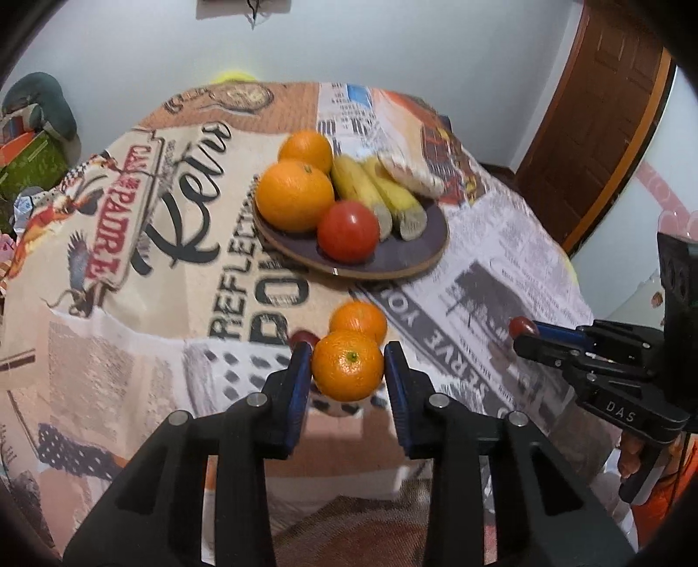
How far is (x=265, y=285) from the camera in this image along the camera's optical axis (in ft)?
0.648

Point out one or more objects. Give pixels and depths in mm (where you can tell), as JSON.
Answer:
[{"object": "dark plate", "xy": [405, 262], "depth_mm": 223}, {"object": "dark red date-like fruit", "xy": [522, 326], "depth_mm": 163}, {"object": "tomato", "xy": [347, 231], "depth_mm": 193}, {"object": "wooden door", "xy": [602, 118]}, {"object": "small dark red fruit", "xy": [305, 337]}]

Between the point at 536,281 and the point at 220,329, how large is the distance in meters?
0.324

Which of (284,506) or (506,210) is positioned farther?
(506,210)

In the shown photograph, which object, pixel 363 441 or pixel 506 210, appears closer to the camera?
pixel 363 441

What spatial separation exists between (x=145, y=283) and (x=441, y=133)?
1.827 feet

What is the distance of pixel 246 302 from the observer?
0.184 meters

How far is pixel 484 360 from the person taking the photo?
18.7cm

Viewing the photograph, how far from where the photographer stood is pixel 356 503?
0.350 feet

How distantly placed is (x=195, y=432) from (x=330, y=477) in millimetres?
90

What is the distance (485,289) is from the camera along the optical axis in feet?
0.785

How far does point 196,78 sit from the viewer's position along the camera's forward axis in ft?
2.593

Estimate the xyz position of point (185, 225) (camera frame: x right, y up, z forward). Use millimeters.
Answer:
(-156, 53, 217)

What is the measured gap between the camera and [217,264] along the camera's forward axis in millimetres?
197

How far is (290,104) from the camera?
424 millimetres

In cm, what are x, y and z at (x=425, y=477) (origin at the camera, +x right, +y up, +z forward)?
(4.4, -11.5, 12.2)

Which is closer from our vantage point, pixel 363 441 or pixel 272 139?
pixel 363 441

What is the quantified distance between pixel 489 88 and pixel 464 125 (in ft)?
1.118
